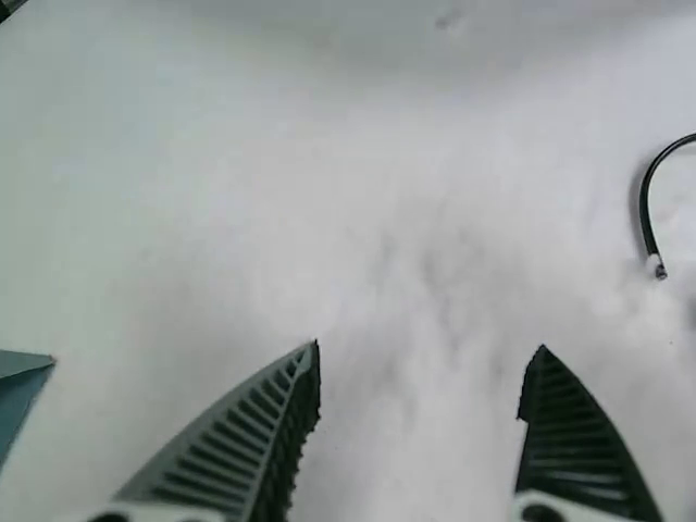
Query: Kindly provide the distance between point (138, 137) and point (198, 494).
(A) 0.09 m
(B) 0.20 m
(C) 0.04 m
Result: B
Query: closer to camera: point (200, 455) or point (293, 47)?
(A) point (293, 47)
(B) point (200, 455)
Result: B
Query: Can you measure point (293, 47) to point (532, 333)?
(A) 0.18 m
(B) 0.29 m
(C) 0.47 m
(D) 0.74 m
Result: A
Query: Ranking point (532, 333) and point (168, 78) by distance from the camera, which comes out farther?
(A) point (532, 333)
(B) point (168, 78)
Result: B
